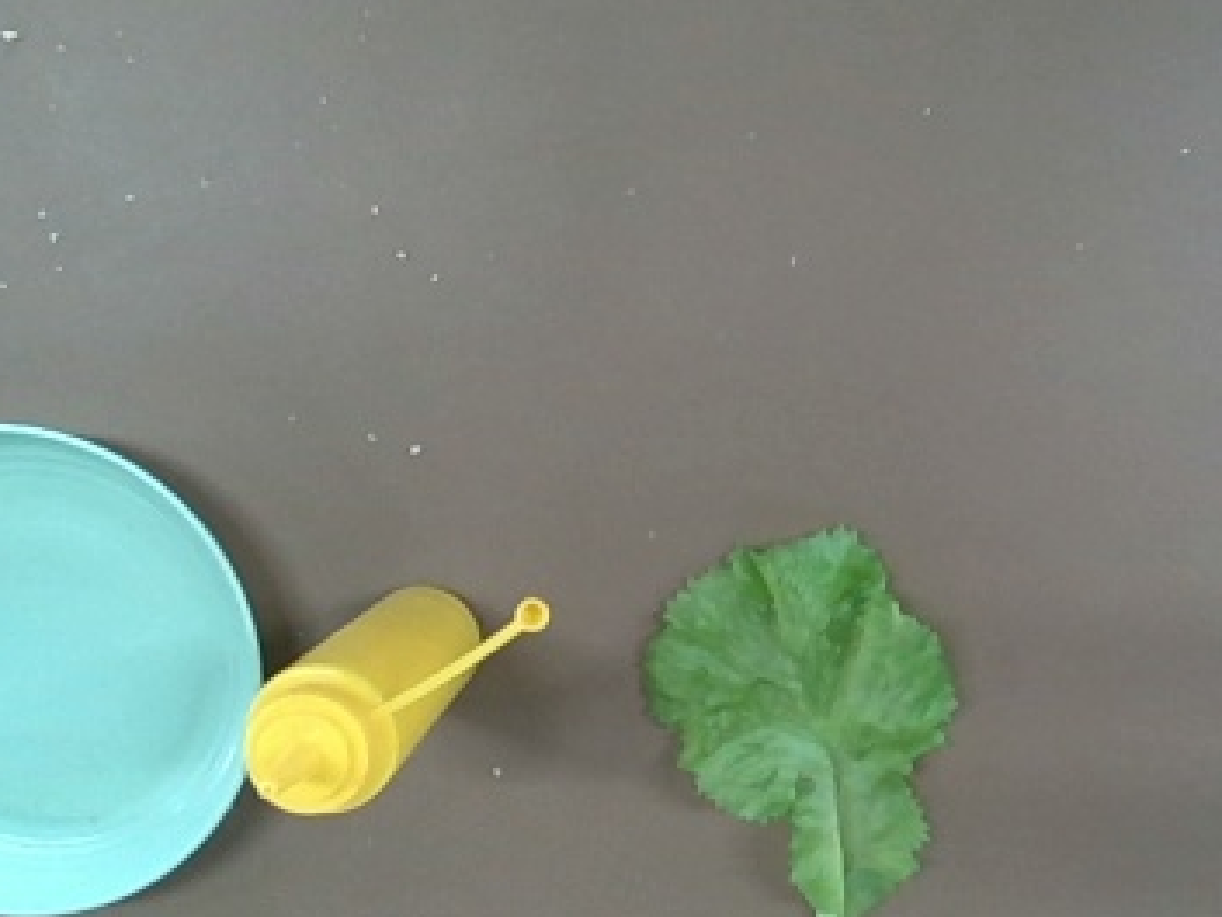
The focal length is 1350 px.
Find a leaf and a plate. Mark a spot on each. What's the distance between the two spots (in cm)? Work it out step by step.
Leaf: pixel (807, 692), depth ~ 54.3 cm
Plate: pixel (12, 651), depth ~ 54.4 cm
Difference across the image ~ 32.4 cm
Depth difference = 54.4 - 54.3 = 0.1 cm
Distance = sqrt(difference across the image**2 + depth difference**2) = sqrt(32.4**2 + 0.1**2) = 32.4 cm
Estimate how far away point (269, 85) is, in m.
0.521
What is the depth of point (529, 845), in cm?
56.1
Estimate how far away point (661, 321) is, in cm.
53.4
